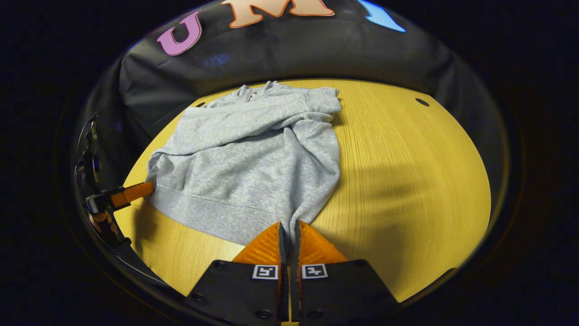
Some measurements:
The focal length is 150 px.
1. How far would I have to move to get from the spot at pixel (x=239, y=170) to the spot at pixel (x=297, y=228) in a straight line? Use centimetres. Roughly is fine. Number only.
12
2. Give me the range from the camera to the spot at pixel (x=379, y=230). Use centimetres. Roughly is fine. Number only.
12
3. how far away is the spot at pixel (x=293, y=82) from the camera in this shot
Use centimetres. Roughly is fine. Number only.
45
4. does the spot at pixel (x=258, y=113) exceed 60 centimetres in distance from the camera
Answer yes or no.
no
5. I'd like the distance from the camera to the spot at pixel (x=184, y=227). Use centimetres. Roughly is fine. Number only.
16
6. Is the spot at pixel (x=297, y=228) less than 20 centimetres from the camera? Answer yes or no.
yes
